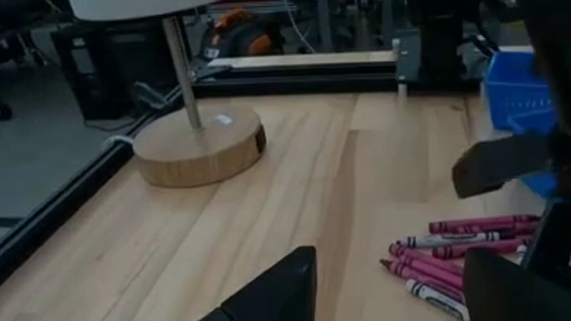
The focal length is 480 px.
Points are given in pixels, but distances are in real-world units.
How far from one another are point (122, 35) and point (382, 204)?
2.75m

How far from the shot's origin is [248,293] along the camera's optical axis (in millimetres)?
80

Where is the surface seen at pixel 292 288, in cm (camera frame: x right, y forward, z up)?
(0.1, 8.1, -2.2)

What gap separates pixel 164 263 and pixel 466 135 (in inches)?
13.22

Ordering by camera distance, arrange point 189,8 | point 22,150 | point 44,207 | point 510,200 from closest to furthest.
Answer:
point 510,200 < point 189,8 < point 44,207 < point 22,150

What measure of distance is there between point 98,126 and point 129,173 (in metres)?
2.68

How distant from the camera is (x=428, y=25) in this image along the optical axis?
23.49 inches

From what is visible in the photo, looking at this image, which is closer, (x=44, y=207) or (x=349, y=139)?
(x=44, y=207)

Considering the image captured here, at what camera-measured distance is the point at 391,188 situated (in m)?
0.44

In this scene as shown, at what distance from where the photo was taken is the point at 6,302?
38.4 centimetres

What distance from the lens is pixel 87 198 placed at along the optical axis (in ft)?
1.66

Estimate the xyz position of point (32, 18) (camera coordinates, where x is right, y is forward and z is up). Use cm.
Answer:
(-177.0, 369.1, 100.1)

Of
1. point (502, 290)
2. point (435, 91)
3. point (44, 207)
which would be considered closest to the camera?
point (502, 290)

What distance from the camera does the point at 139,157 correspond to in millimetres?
512

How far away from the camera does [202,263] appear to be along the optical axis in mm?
388

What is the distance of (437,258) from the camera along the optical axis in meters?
0.33

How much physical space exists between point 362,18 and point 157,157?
122.82 inches

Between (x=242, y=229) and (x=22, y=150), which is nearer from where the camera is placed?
(x=242, y=229)

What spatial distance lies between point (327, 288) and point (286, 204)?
4.73 inches

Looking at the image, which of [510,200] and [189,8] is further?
[189,8]

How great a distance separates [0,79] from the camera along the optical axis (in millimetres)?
4183

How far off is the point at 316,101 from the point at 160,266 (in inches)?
13.30

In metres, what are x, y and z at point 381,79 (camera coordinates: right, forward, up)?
(0.134, 0.651, 0.111)
